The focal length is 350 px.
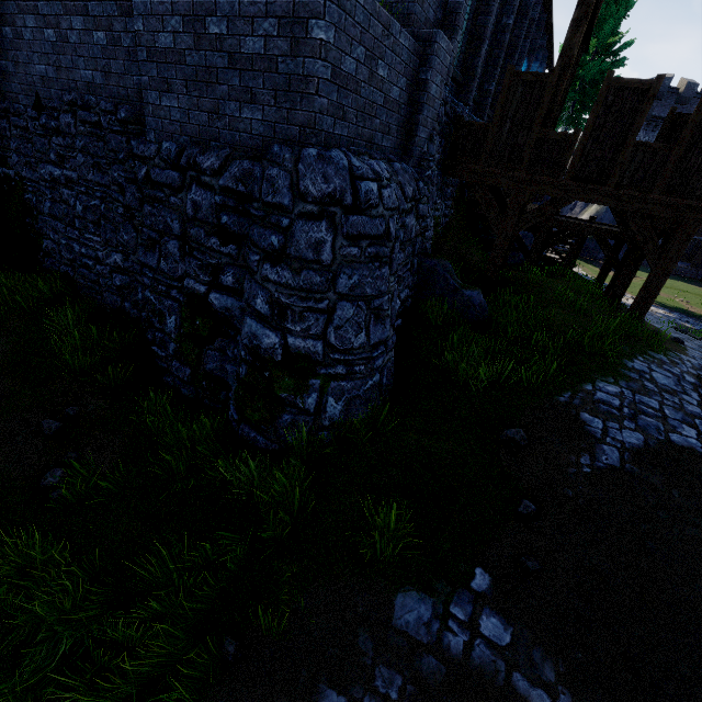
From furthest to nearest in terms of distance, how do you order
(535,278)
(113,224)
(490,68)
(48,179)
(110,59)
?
1. (490,68)
2. (535,278)
3. (48,179)
4. (113,224)
5. (110,59)

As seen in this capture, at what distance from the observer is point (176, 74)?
5445 mm

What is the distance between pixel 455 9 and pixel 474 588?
1199cm

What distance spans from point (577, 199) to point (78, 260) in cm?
1192

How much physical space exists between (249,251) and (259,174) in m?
1.11

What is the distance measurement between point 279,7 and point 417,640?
24.6 feet

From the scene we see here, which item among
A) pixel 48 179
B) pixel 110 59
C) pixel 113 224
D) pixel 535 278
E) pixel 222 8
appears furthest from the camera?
pixel 535 278

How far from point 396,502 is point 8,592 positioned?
450cm

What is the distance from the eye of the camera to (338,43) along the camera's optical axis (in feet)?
14.9

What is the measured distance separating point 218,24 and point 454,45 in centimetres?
684

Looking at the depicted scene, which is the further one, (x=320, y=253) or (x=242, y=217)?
(x=242, y=217)

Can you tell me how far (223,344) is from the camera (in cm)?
616

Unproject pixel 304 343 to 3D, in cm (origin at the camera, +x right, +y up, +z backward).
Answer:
(-66, 10, -500)

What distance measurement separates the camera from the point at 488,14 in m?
10.6

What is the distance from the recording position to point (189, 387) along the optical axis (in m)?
6.84

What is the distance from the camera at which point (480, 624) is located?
12.2 ft

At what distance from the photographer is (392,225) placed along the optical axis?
520cm

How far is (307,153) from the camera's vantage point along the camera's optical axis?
470 centimetres

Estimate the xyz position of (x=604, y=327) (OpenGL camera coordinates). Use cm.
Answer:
(588, 55, -813)

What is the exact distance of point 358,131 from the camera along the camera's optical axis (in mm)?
5656

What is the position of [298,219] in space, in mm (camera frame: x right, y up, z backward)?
(-697, 1753, -4695)

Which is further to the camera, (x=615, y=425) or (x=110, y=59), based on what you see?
(x=110, y=59)

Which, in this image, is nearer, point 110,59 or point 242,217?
point 242,217
